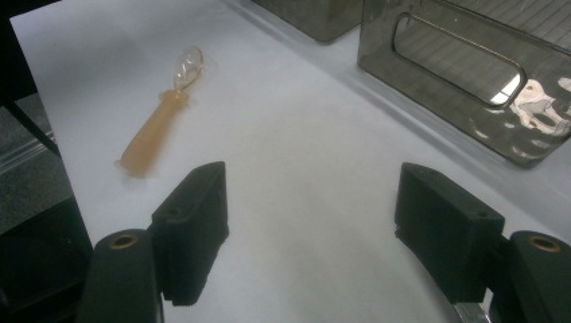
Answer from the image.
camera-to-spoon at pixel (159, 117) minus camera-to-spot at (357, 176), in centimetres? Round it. 3 centimeters
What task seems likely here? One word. Tidying
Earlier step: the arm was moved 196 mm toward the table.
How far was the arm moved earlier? The arm was moved 196 mm.
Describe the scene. A spoon-like utensil with a tan handle lies on a white surface. Two see-through greyish bins stand along the far side, one of them only partly in view. Dark gripper fingers reach in from the bottom of the photo.
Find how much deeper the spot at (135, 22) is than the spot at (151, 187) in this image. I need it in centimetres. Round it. 12 centimeters
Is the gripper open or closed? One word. Open
